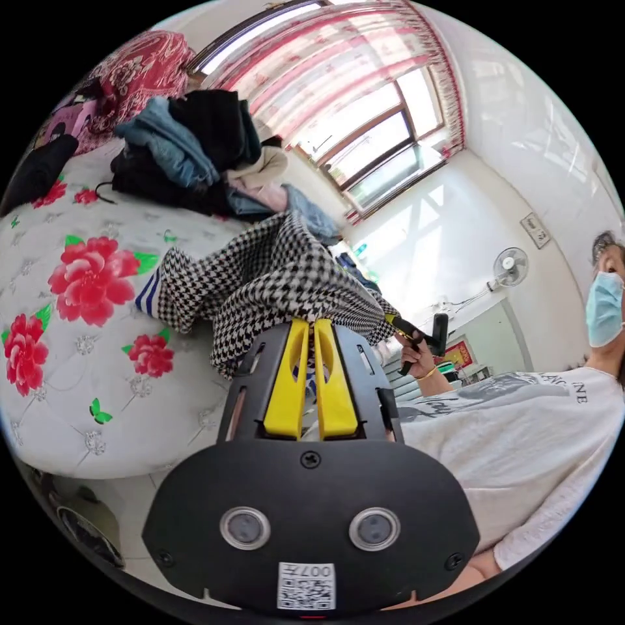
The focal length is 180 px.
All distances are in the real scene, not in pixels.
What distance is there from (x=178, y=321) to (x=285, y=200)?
0.64 m

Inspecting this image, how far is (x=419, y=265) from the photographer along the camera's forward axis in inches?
75.50

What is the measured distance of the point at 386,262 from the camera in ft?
7.05

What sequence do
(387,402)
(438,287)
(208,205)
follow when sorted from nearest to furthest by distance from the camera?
(387,402) → (208,205) → (438,287)

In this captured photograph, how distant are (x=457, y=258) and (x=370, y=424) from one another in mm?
2360

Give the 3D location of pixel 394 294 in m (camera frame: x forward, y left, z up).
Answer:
(2.117, -0.992, 0.292)

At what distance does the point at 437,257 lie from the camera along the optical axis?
1782 mm

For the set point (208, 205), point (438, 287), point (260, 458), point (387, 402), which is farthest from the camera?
point (438, 287)

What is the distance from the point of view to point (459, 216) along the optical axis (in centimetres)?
152.4

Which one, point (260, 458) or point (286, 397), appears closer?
point (260, 458)

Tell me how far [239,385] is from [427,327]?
227.1cm

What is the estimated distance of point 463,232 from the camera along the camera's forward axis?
153.6 cm

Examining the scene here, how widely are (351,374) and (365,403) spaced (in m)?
0.02

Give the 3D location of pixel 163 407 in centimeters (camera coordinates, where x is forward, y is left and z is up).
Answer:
(19.0, 21.8, -12.8)

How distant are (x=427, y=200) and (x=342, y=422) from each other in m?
2.58

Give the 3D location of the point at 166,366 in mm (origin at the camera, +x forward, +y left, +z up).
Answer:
(227, 232, -75)

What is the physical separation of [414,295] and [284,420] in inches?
90.14

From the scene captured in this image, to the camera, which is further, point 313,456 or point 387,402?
point 387,402

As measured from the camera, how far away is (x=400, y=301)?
6.853ft

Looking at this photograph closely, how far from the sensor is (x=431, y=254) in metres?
1.82

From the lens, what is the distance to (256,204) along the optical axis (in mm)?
577

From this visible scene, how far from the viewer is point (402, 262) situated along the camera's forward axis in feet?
6.67

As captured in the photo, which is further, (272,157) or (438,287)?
(438,287)
